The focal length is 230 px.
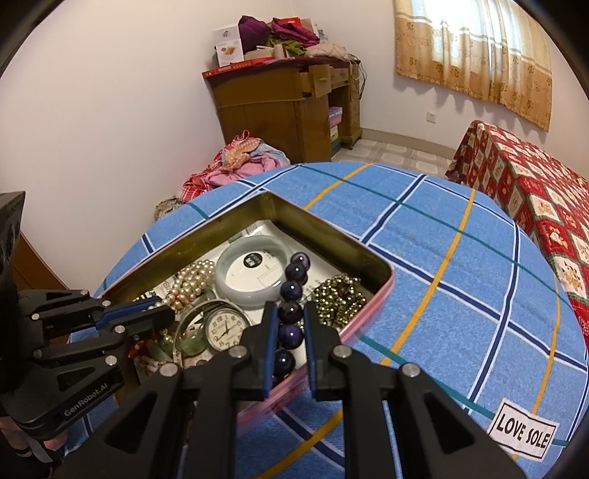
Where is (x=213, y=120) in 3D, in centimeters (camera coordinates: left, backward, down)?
(44.3, -114.0, -78.6)

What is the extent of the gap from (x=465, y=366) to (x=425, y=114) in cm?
211.6

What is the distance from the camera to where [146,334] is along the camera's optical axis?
0.12 metres

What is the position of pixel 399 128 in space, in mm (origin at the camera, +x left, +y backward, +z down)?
(-1029, -1663, -1128)

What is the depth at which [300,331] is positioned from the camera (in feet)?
0.39

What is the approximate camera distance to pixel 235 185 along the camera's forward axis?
0.30 meters

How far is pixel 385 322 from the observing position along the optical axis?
155 millimetres

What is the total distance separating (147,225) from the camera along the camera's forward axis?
40.42 inches

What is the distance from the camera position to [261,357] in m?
0.08

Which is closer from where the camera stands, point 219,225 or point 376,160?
point 219,225

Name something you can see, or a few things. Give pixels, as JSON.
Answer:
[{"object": "dark purple bead bracelet", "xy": [293, 290]}]

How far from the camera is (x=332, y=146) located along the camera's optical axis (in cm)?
157.8

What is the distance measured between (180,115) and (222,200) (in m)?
1.05

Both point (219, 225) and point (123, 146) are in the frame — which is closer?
point (219, 225)

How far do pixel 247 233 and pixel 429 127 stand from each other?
82.86 inches

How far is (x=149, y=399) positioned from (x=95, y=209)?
1.10 metres

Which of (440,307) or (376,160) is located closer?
(440,307)

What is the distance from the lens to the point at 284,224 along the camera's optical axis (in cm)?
22.6
